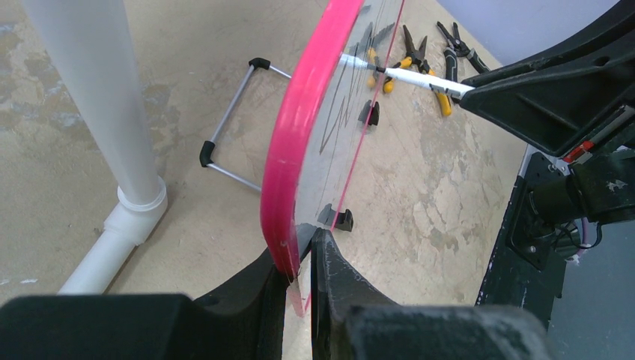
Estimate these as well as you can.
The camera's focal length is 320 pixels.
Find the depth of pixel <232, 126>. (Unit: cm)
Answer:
34.6
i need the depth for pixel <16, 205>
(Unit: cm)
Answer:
25.1
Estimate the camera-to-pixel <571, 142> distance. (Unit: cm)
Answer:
22.5
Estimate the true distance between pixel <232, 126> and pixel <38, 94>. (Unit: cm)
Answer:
16.9
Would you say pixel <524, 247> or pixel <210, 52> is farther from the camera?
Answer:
pixel <524, 247>
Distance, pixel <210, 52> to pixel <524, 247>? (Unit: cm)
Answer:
48.6
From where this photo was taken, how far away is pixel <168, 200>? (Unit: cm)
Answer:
29.6
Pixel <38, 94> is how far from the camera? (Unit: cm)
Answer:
28.2
